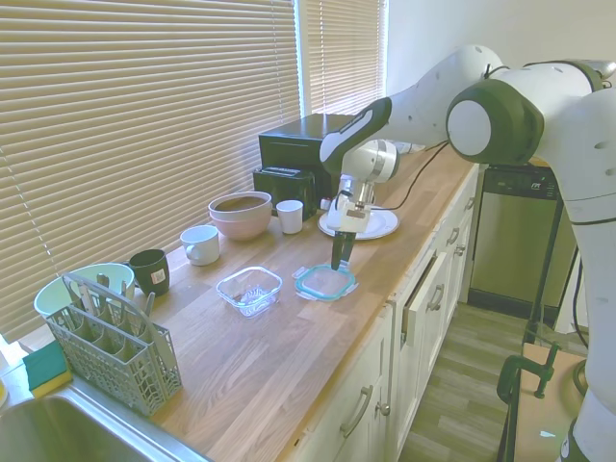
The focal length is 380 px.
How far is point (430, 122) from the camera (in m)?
0.615
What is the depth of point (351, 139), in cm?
73.6
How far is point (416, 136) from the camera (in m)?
0.651
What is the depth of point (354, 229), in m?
0.968
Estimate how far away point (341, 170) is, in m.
0.829
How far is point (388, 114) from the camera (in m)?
0.657
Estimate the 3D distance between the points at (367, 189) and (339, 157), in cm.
16.2
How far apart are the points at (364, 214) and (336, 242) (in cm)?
13.4
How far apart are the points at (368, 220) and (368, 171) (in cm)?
22.8
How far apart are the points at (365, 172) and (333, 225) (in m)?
0.140
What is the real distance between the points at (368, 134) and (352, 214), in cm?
27.9
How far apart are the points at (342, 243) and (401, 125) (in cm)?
35.9
